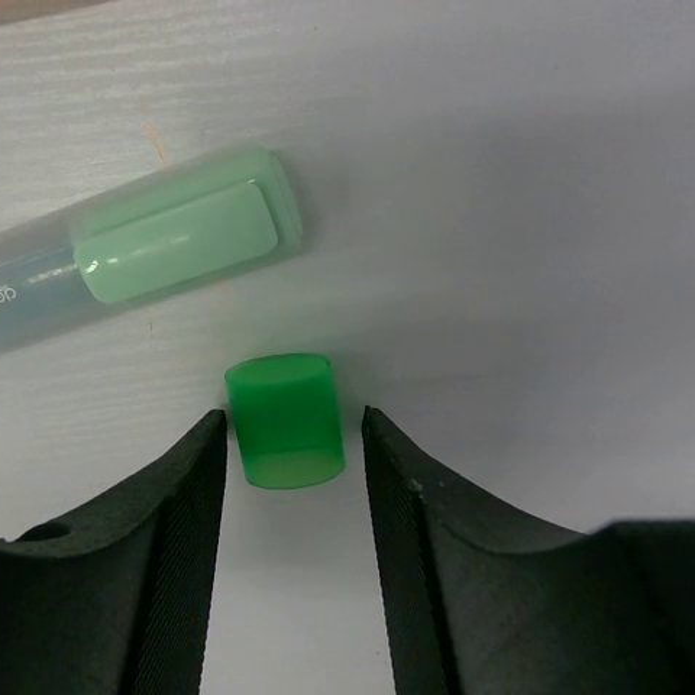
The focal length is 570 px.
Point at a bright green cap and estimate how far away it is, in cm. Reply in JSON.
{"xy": [281, 394], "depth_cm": 13.2}
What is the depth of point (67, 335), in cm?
14.0
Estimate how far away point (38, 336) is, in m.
0.132
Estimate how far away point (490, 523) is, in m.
0.080
